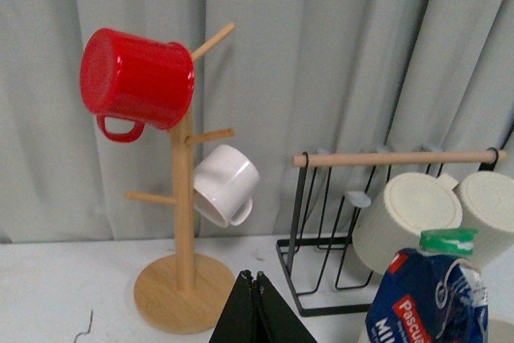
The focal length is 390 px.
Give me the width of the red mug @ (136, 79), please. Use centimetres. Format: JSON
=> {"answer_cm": 8.8}
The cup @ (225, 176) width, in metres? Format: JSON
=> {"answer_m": 0.086}
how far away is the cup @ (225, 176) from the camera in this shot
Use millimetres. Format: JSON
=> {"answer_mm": 412}
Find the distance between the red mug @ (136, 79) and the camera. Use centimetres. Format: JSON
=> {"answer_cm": 28.2}
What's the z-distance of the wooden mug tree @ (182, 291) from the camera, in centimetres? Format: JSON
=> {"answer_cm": 46.4}
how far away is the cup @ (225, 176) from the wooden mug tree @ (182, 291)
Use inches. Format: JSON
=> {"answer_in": 6.0}
